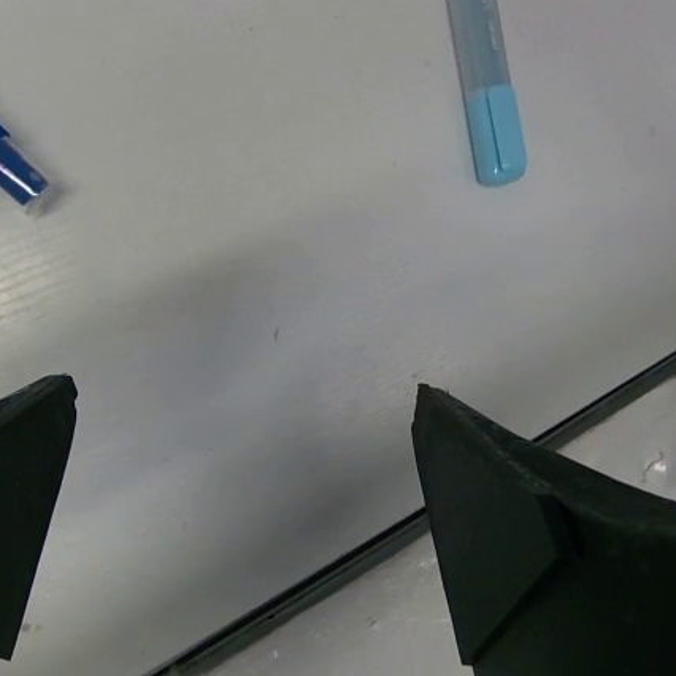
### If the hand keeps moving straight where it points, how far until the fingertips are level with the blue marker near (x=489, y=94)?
19.4 centimeters.

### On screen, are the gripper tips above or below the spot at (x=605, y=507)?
Above.

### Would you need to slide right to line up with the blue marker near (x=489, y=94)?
yes

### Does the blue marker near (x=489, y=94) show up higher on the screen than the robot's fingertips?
Yes.

